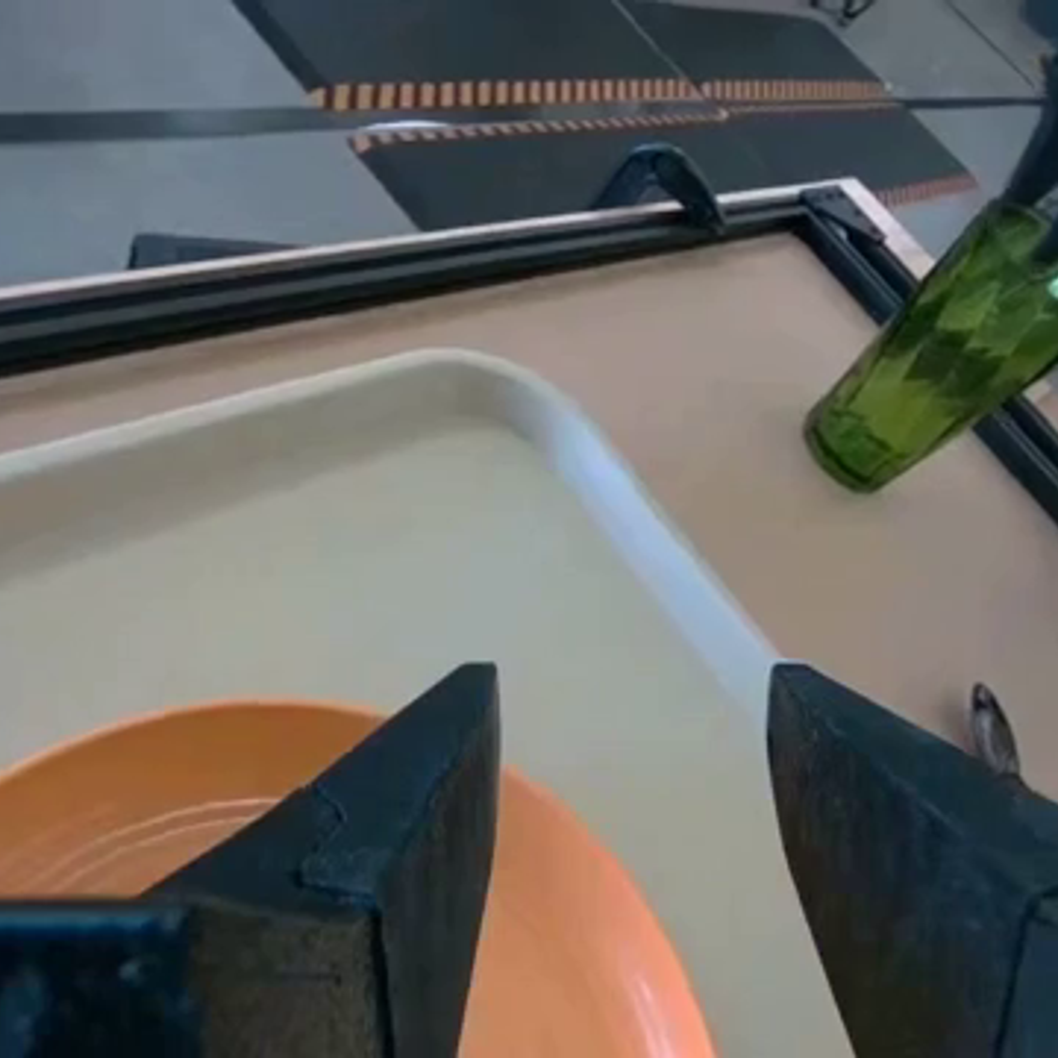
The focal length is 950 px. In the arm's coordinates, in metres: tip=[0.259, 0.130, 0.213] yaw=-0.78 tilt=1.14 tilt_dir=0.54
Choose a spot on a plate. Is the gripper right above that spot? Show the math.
Plate: pixel (86, 821)
Spot straight below the gripper: below the image
Offset right in the image ≈ -0.048 m
Offset up in the image ≈ 0.055 m
Image right, in the arm's axes = (cos(yaw), sin(yaw)) = (cos(-0.78), sin(-0.78)) = (0.711, -0.703)
Image up, in the arm's axes = (-sin(yaw), cos(yaw)) = (0.703, 0.711)
Move = offset right × image right + offset up × image up = -0.048 × (0.711, -0.703) + 0.055 × (0.703, 0.711) = (0.005, 0.073) m
Goal = tip + move = (0.259, 0.130) + (0.005, 0.073) = (0.264, 0.203) m
Distance to move = √(0.005² + 0.073²) = 0.073 m
Lined up (within 0.02 m)? 0.073 ≥ 0.02, so no
